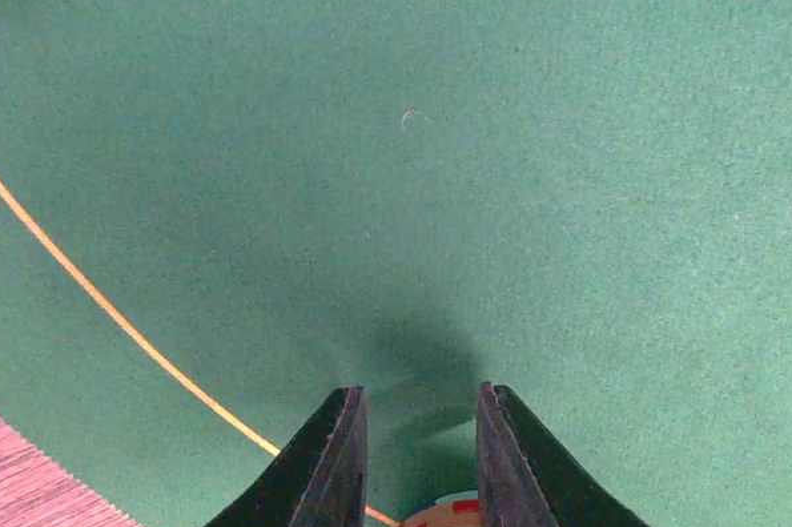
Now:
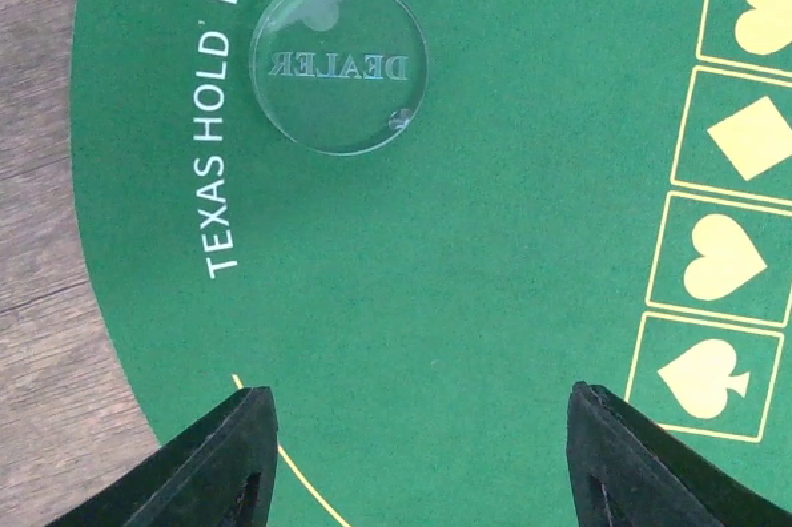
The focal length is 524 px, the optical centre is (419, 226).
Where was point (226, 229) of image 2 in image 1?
out of view
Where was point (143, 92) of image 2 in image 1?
out of view
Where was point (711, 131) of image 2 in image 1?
out of view
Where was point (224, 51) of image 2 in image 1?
out of view
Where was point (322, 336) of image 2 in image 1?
[149, 64]
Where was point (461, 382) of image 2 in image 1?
[470, 164]
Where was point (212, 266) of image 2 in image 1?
out of view
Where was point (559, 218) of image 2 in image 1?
out of view
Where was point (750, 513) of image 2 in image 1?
on the gripper
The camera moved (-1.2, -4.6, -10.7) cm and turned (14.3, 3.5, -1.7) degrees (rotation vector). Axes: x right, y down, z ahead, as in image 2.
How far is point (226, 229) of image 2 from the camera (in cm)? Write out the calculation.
In image 1: out of view, so can't triangulate
Depth by eye ≈ 18.6 cm
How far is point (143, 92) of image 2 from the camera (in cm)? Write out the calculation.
In image 1: out of view, so can't triangulate
Depth by eye ≈ 18.1 cm
